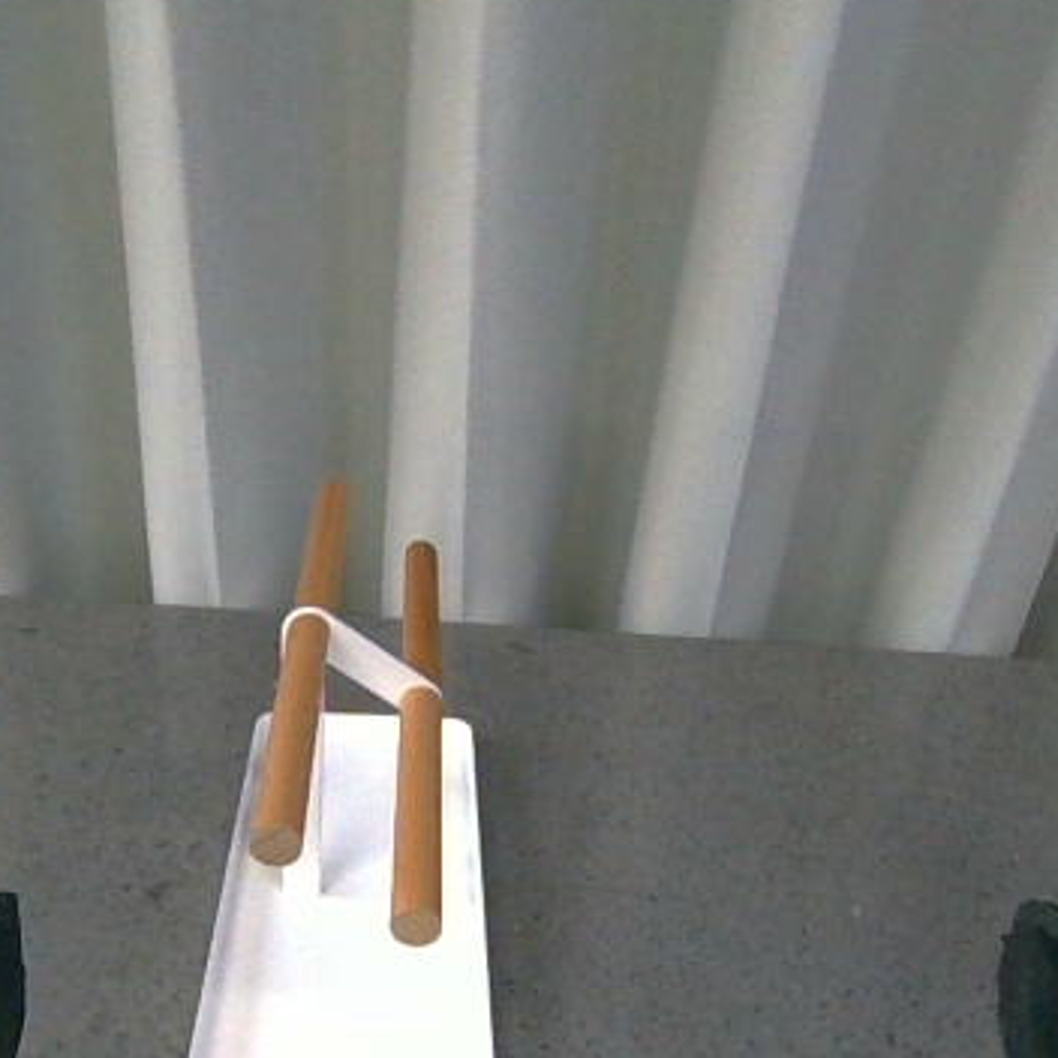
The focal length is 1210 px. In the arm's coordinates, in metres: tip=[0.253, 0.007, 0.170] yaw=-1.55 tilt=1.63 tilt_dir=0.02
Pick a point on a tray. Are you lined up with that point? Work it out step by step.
Tray: pixel (332, 1041)
Where the gripper would land if lowered vertically: below the picture
Offset right in the picture ~ -0.024 m
Offset up in the picture ~ 0.249 m
Picture right, in the arm's axes = (cos(yaw), sin(yaw)) = (cos(-1.55), sin(-1.55)) = (0.021, -1.000)
Picture up, in the arm's axes = (-sin(yaw), cos(yaw)) = (1.000, 0.021)
Move = offset right * picture right + offset up * picture up = -0.024 * (0.021, -1.000) + 0.249 * (1.000, 0.021) = (0.248, 0.029) m
Goal = tip + move = (0.253, 0.007) + (0.248, 0.029) = (0.501, 0.036) m
Distance to move = sqrt(0.248**2 + 0.029**2) = 0.250 m
Lined up (within 0.02 m)? 0.250 >= 0.02, so no
